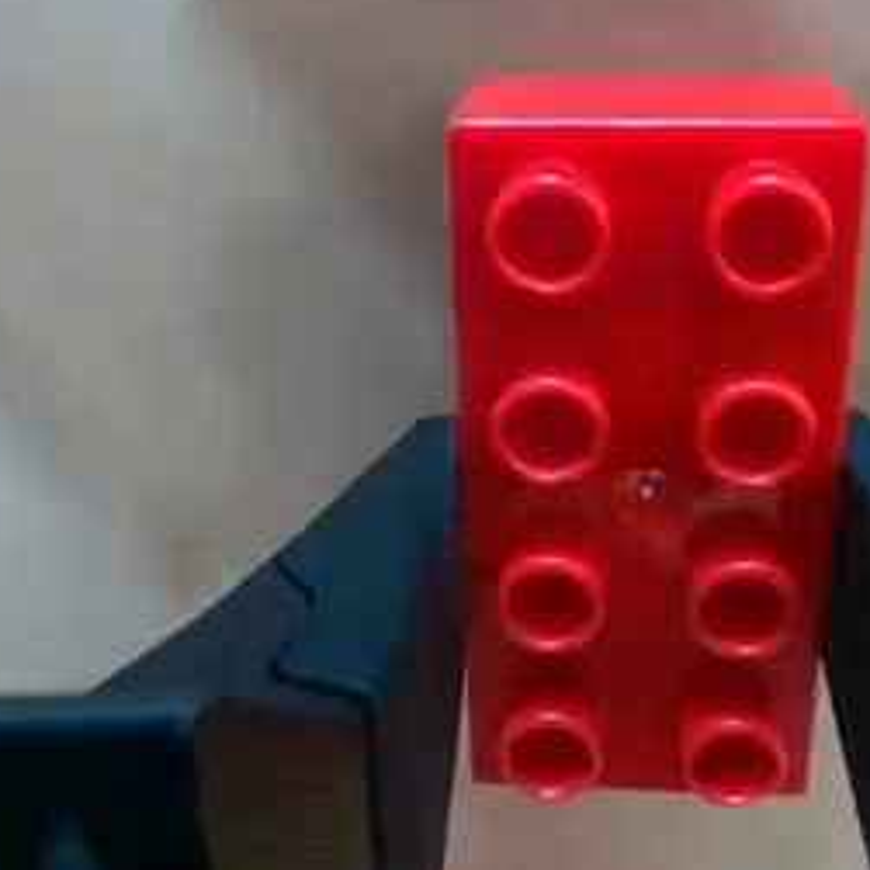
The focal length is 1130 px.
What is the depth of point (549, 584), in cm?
9.0
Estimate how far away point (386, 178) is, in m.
0.11
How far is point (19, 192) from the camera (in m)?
0.12
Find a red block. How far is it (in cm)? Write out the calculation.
Location: (656, 192)
Endpoints: (459, 440), (840, 440)
Apparent size = 840 - 459 = 381 px
Physical size ~ 2.9 cm
Depth = focal length * physical size / apparent size = 1130 * 2.9 / 381 = 8.6 cm
